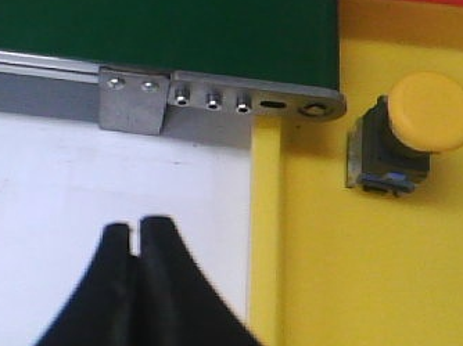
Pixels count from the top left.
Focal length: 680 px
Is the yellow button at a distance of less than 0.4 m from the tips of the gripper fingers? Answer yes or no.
Yes.

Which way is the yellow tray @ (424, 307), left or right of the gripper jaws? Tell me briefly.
Right, as far as I can tell.

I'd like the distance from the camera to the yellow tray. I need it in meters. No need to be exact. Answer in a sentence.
That's 0.33 m.

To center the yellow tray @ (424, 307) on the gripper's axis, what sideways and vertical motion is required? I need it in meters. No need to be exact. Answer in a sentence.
It's 0.14 m right and 0.15 m down in the gripper's frame.

